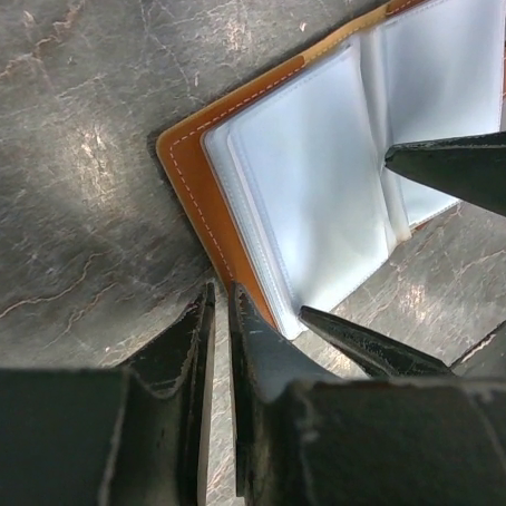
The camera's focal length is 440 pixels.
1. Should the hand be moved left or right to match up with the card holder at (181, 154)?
left
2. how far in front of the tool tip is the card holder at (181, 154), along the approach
1.9 centimeters
